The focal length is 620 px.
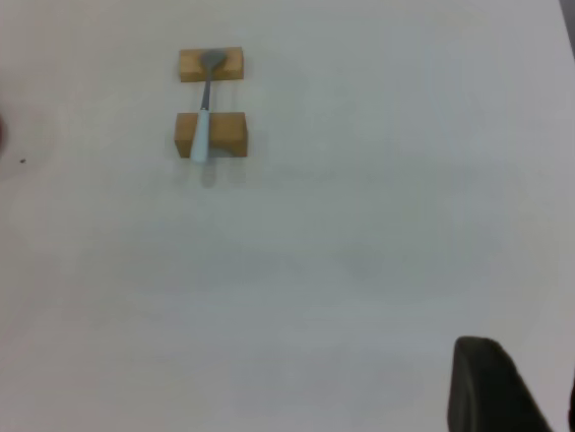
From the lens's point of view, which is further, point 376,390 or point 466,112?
point 466,112

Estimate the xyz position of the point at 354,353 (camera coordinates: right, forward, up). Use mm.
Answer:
(51, 472, -105)

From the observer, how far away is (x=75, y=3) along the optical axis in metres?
0.656

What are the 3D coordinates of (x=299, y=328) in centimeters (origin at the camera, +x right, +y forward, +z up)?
(0.9, 48.2, -8.8)

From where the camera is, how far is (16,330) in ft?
1.591

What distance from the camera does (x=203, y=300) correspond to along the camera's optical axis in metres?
0.495

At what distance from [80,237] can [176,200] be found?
0.084 metres

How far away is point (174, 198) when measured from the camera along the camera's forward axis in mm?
540

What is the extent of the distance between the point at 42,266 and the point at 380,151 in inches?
12.07

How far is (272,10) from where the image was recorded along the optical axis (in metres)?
0.648

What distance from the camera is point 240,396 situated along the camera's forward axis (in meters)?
0.458

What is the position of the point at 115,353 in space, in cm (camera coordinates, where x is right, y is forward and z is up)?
(-13.1, 47.5, -10.5)

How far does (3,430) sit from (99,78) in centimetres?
32.9

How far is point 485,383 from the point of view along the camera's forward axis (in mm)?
101

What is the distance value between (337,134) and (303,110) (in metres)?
0.043

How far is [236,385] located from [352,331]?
0.097 meters

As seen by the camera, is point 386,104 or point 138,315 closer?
point 138,315

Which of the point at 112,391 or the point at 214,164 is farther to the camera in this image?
the point at 214,164

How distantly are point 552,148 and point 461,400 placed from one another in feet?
1.692

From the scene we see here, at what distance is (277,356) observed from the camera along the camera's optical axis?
472mm

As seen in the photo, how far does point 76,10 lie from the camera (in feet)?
2.135
